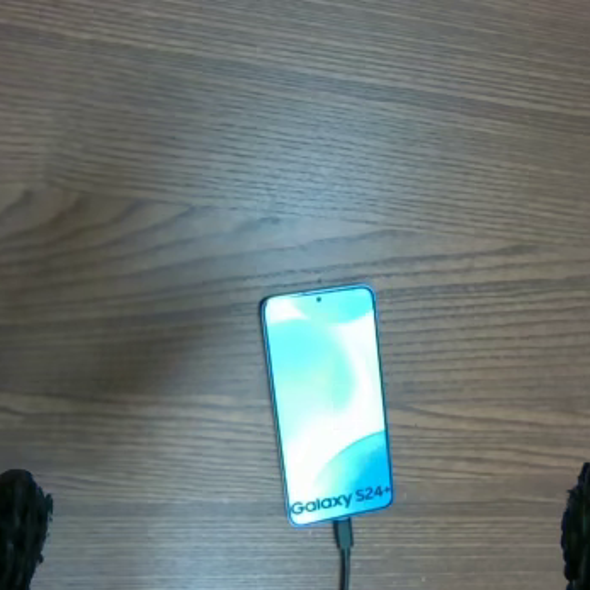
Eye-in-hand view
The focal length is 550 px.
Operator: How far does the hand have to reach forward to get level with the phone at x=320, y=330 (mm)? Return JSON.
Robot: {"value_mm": 247}
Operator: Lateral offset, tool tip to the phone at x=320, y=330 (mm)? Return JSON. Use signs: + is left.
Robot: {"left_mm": -6}
